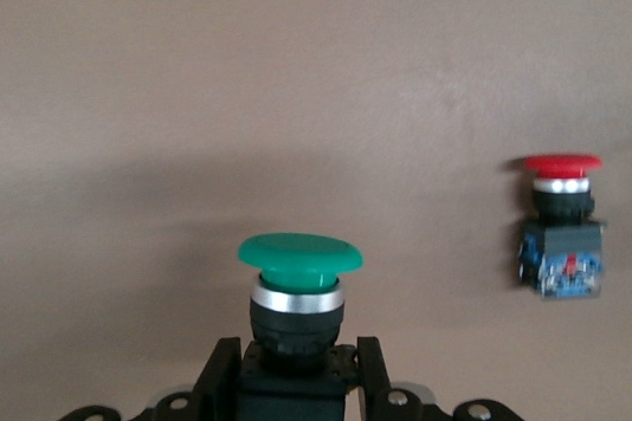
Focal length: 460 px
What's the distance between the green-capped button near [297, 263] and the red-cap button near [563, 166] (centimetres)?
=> approx. 17.2 cm
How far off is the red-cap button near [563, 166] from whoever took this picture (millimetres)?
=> approx. 239 mm
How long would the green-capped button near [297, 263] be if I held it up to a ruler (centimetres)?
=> approx. 3.5 cm
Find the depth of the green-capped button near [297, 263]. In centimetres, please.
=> approx. 13.6 cm
